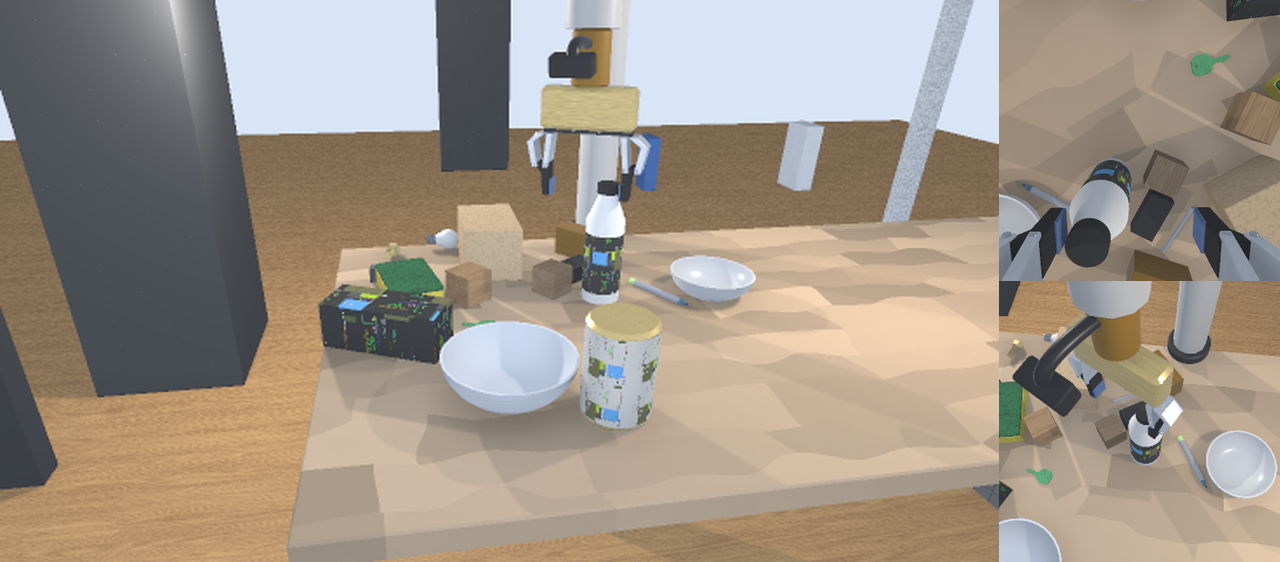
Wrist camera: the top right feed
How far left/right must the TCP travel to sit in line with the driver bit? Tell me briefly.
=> Estimate: 0.067 m to the right.
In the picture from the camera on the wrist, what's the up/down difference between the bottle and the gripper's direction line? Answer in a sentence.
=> It's 0.005 m up.
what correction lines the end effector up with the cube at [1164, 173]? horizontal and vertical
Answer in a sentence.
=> The move is 0.042 m to the right and 0.005 m up.
